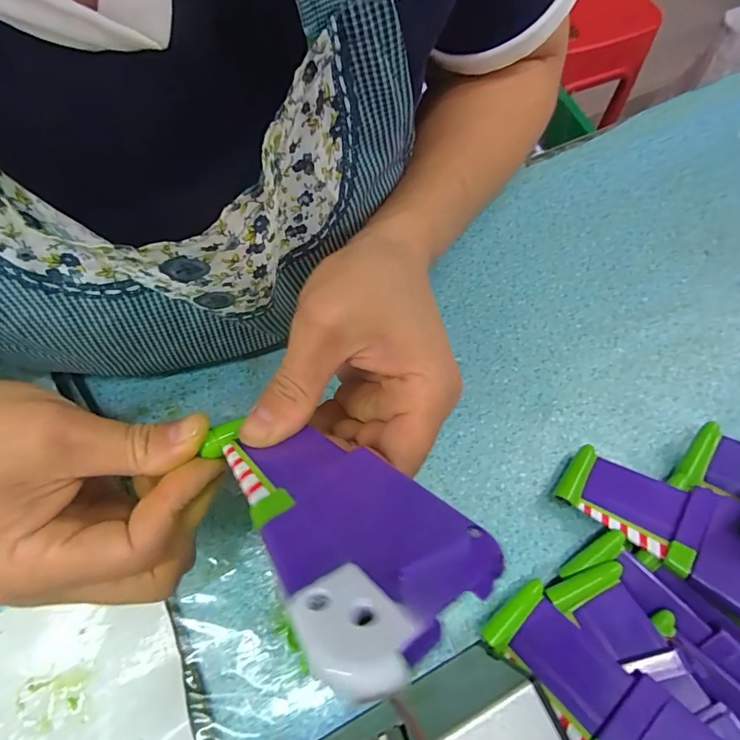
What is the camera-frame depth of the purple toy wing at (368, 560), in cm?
14.0
